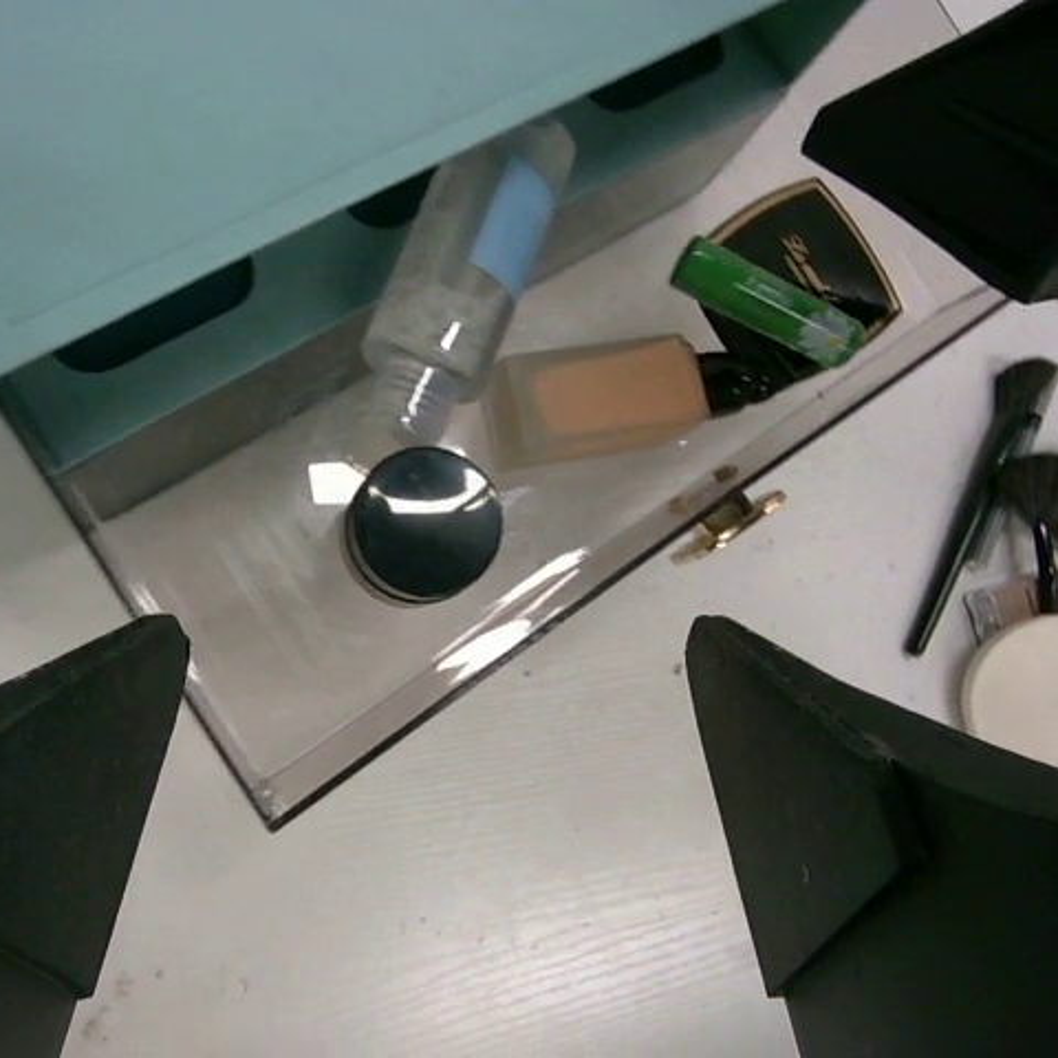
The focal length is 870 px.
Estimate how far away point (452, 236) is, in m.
0.262
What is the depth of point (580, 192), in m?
0.322
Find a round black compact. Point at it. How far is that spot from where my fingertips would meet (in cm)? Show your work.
Where the fingertips would meet: pixel (447, 635), depth ≈ 14.9 cm
Round black compact: pixel (426, 523), depth ≈ 25.1 cm
Forward = object depth − fingertip depth = 25.1 − 14.9 = 10.2 cm
Right of the fingertips ≈ -1.0 cm
Down from the fingertips ≈ -2.1 cm
Straight-line distance = √(forward² + right² + down²) = √(10.2² + (-1.0)² + (-2.1)²) = 10.5 cm
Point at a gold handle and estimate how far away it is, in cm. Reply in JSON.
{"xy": [732, 519], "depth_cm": 26.8}
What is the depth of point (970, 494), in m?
0.443
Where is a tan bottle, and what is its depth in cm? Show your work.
Pixel: (594, 397)
Edge pixels: (485, 416), (704, 385)
Span in the image = √((704 − 485)² + (416 − 385)²) = 221 px
True span ≈ 7.4 cm
Depth = focal length × true span / span in the image = 870 × 7.4 / 221 = 29.1 cm
